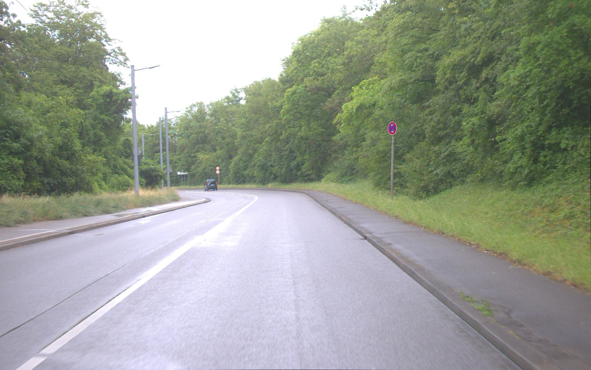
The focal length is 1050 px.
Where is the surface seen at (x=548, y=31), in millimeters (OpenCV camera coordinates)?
(6435, -3761, 26649)

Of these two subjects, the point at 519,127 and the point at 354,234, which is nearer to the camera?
the point at 354,234

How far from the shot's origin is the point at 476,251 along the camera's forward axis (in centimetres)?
1703

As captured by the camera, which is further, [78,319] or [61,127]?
[61,127]

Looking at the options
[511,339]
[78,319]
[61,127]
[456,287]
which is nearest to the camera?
[511,339]

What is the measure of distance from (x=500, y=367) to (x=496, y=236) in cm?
938

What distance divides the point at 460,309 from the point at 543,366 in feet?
11.0

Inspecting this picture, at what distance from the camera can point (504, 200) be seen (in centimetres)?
2970

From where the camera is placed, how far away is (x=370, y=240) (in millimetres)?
22260

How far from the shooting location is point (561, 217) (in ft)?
73.0

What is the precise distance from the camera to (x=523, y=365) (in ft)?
26.7

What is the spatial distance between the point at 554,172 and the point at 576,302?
18.0m

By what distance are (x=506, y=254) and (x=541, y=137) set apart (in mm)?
12698

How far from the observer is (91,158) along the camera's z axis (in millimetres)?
54778

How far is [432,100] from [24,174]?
1775cm

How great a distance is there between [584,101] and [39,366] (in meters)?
21.0

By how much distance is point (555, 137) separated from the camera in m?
27.7

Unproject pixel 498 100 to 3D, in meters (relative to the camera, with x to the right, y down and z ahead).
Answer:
(6.37, -2.49, 32.78)

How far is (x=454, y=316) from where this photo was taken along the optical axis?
10.9 meters

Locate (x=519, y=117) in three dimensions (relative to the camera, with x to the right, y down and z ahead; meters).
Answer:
(6.32, -1.78, 29.46)

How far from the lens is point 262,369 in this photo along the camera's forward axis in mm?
8086

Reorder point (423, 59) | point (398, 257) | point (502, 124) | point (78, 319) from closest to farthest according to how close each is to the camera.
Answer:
point (78, 319) < point (398, 257) < point (502, 124) < point (423, 59)

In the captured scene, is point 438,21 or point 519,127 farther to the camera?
point 438,21
